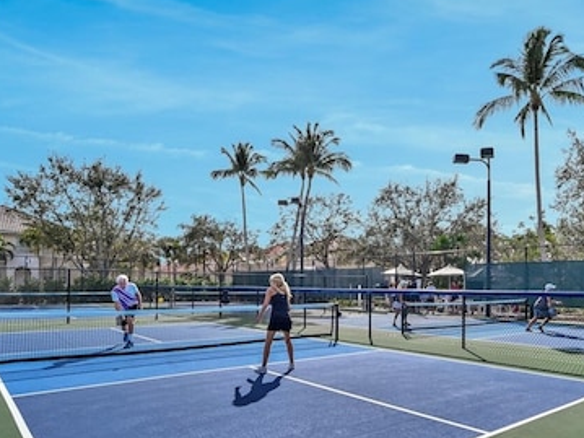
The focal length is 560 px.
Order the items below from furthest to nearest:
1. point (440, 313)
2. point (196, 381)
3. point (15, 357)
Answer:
1. point (440, 313)
2. point (15, 357)
3. point (196, 381)

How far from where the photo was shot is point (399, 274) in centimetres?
2804

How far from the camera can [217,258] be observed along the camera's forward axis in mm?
63075

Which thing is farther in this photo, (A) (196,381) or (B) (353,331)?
(B) (353,331)

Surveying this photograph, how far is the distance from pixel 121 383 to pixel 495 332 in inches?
428

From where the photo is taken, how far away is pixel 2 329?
19256mm

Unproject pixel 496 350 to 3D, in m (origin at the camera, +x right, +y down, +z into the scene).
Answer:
(4.52, 2.91, 11.73)

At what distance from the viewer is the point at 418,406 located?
686 cm

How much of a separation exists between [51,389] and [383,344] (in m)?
7.31

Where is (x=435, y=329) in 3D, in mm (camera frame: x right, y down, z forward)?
(4531, 3500, 17075)

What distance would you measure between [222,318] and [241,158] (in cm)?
2257

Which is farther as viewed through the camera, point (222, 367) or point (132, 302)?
point (132, 302)

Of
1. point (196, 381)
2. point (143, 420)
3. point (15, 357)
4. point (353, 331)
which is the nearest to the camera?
point (143, 420)

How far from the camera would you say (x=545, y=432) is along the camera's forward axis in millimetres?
5539

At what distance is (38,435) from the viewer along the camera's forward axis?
20.5 feet

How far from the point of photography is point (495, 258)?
37310 millimetres

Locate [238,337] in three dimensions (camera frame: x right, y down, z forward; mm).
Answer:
(-1384, 3219, 15320)

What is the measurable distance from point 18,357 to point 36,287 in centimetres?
2259

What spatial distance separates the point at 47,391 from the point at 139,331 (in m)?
9.31

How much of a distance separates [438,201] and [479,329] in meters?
25.7

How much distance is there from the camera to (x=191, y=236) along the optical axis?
201ft

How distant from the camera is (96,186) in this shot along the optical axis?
3936cm
